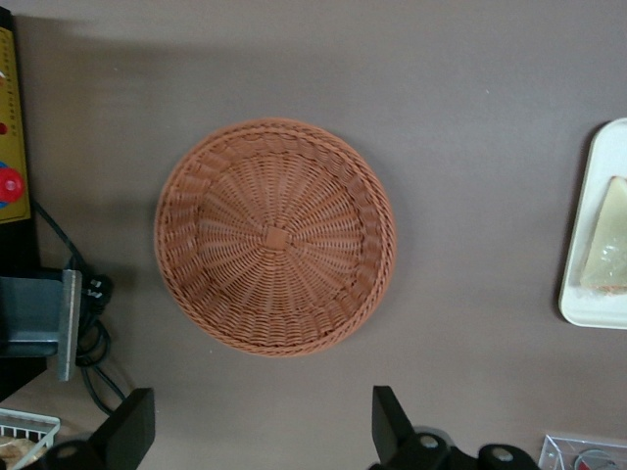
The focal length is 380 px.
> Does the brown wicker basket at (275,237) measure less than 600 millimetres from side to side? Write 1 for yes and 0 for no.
1
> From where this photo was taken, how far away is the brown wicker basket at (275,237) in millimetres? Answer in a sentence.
The brown wicker basket at (275,237) sits about 496 millimetres away.
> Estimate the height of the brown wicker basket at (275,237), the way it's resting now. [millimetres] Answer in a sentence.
Its top is 56 millimetres up.
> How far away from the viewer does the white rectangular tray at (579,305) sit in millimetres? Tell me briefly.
About 503 millimetres from the camera.
